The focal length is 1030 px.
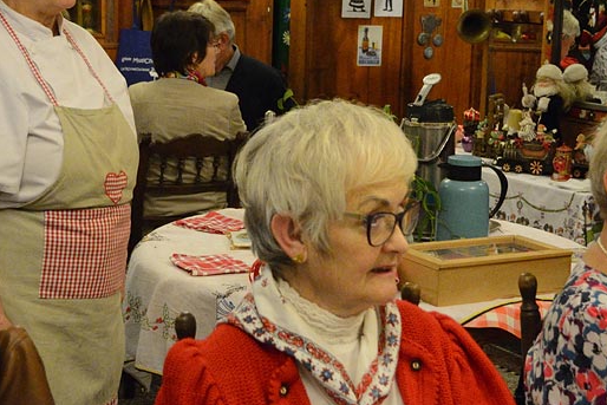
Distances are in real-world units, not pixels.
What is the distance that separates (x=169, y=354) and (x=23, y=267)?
0.83 metres

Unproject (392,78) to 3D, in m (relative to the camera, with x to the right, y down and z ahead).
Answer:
(0.80, -1.12, 9.31)

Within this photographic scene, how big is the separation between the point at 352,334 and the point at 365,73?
754 cm

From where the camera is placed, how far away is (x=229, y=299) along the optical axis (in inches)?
106

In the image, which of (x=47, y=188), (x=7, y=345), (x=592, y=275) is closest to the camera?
(x=7, y=345)

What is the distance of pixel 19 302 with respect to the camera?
239cm

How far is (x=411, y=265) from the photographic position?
8.80 ft

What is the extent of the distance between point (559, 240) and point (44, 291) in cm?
170

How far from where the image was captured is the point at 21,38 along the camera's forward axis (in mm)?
2337

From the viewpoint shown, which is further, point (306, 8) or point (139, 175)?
point (306, 8)

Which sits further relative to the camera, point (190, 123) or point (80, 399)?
point (190, 123)

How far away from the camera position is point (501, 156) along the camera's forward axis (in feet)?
15.4

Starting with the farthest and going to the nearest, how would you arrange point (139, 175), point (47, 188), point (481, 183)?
point (139, 175)
point (481, 183)
point (47, 188)

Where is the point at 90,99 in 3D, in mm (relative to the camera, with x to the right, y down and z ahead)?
(-505, -243, 2422)

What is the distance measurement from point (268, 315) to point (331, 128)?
32 centimetres

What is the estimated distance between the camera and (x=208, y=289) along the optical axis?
2.74 m

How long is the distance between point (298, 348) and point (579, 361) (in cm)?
53

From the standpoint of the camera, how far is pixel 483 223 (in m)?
3.06

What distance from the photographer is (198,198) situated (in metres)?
3.90

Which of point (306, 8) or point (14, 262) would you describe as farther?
point (306, 8)

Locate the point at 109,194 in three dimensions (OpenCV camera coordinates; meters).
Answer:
(-0.46, -0.02, 2.45)

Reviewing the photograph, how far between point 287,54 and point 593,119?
4.43m

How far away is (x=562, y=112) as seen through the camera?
501 cm
